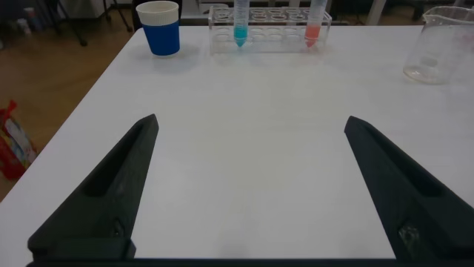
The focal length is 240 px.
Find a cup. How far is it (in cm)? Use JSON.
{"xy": [158, 15], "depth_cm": 42.0}
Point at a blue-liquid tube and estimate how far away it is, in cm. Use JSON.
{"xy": [239, 19], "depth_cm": 46.3}
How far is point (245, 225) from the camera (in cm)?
23.4
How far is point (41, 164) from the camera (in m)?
0.29
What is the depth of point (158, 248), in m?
0.22
